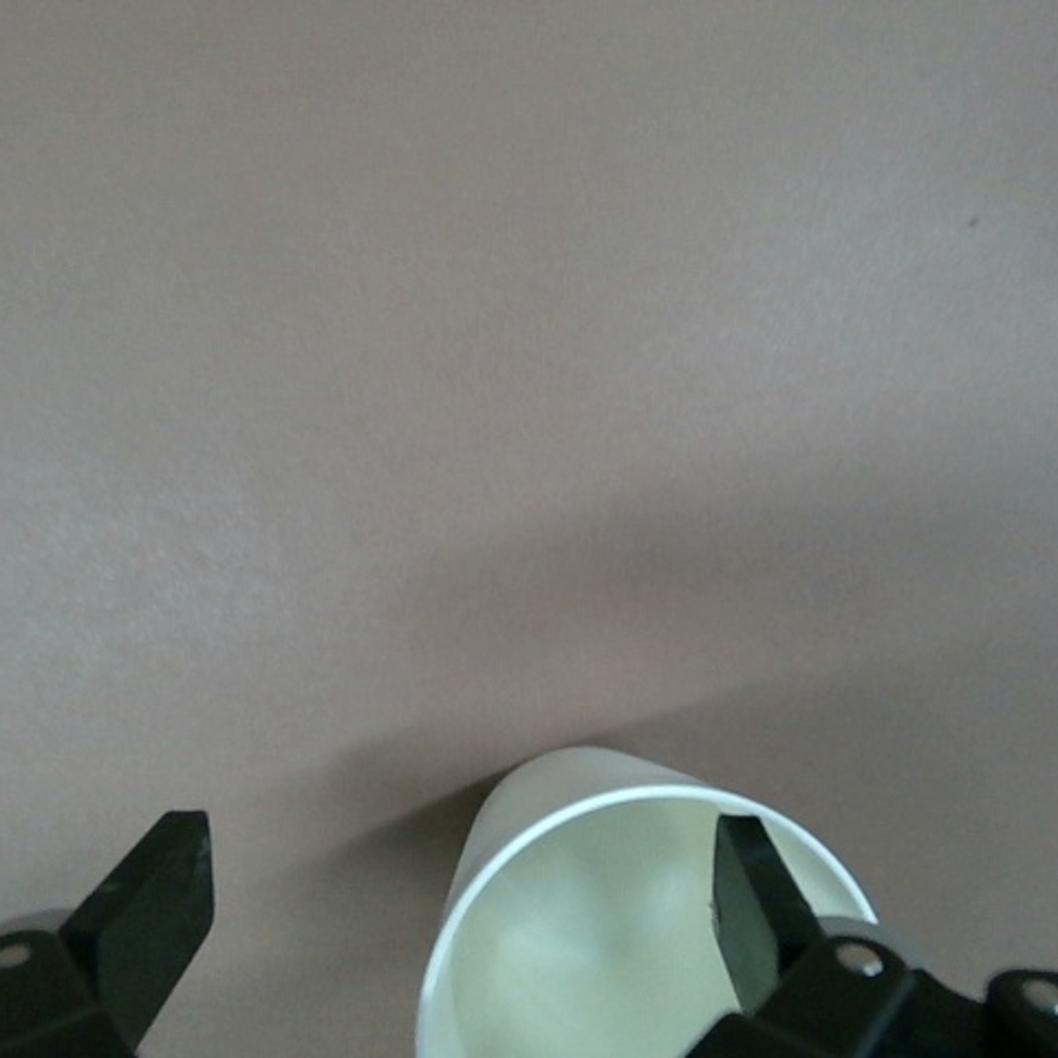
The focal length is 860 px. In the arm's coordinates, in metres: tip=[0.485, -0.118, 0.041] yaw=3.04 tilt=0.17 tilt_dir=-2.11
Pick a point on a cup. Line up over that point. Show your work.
Cup: pixel (565, 946)
Where the gripper would land: (462, 861)
Error right in the image: about 0.025 m
Error up in the image: about -0.037 m
Image right, in the arm's axes = (cos(yaw), sin(yaw)) = (cos(3.04), sin(3.04)) = (-0.995, 0.101)
Image up, in the arm's axes = (-sin(yaw), cos(yaw)) = (-0.101, -0.995)
Move = error right * image right + error up * image up = 0.025 * (-0.995, 0.101) + (-0.037) * (-0.101, -0.995) = (-0.021, 0.039) m
New position = tip + move = (0.485, -0.118) + (-0.021, 0.039) = (0.464, -0.079) m
Length of the move = sqrt((-0.021)^2 + 0.039^2) = 0.044 m
Lined up to begin with (within 0.02 m)? 0.044 >= 0.02, so no
